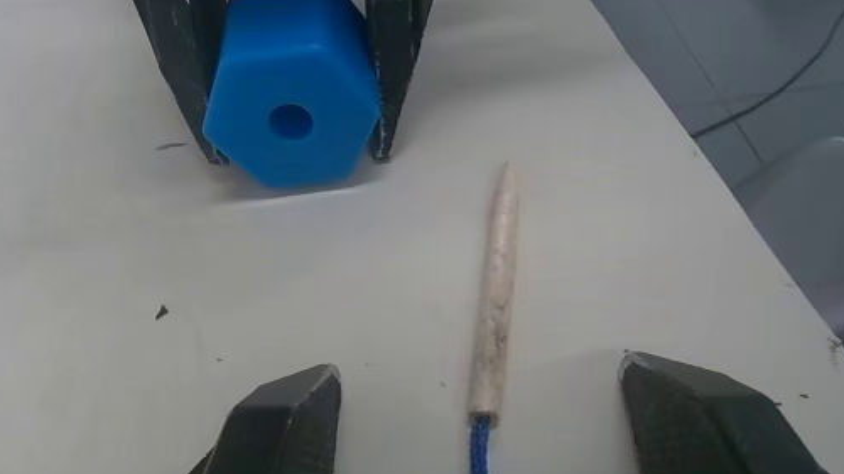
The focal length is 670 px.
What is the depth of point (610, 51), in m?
0.150
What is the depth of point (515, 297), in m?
0.113
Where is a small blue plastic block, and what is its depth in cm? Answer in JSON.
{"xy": [292, 102], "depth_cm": 11.3}
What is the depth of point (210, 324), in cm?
11.3
